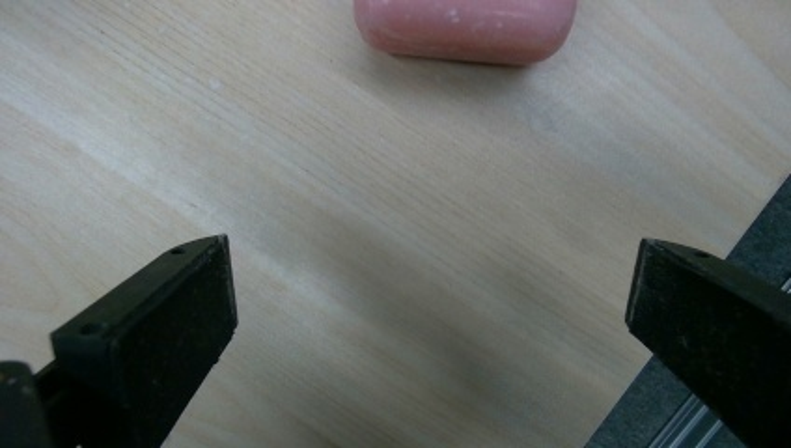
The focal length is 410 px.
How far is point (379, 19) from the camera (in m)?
0.098
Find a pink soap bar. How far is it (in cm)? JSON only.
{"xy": [495, 32], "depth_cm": 9.7}
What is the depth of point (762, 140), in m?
0.122
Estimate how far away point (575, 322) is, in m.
0.130
